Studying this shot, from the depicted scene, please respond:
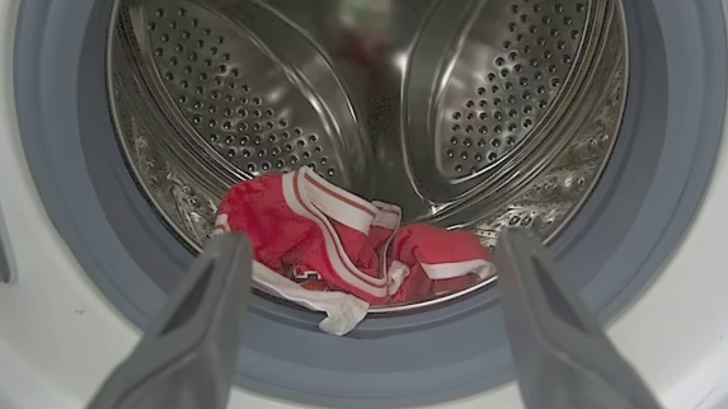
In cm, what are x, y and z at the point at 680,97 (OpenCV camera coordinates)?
(15.1, -5.1, 29.4)

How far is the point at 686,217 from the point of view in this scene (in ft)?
1.064

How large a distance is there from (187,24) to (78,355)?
1.380 ft

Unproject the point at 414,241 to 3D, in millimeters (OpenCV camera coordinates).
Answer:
(38, 29, 473)

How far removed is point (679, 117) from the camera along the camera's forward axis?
0.980ft

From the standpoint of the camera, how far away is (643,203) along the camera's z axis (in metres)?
0.325

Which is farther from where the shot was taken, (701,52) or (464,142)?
(464,142)

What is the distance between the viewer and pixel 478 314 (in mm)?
413

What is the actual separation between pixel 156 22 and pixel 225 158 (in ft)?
0.542

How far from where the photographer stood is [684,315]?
355mm

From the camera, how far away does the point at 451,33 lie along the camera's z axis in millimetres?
674

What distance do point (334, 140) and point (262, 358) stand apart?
388 mm

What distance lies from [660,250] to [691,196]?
3.5 centimetres

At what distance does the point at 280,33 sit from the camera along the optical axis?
0.666 metres

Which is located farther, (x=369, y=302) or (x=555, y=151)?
(x=555, y=151)

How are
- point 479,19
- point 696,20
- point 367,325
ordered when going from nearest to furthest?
point 696,20, point 367,325, point 479,19

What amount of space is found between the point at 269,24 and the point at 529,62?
285 mm

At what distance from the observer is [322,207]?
0.460 m

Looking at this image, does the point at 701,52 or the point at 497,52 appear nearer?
the point at 701,52

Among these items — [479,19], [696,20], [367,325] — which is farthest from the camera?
[479,19]

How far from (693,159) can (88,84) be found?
303 mm

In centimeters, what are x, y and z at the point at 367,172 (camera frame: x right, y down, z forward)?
(0.4, -3.8, 74.5)

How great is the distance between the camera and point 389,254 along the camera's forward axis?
1.601 feet
